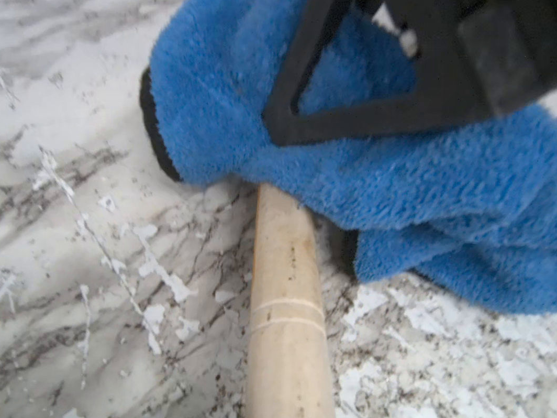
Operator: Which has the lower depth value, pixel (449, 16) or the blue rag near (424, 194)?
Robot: Pixel (449, 16)
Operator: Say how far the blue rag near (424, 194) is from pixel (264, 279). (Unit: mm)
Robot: 54mm
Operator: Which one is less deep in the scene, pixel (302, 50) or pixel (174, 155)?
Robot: Pixel (302, 50)
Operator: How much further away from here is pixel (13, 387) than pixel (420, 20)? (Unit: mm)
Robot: 40mm
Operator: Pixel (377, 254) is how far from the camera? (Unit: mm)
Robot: 139mm
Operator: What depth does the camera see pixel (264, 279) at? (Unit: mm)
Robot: 110mm
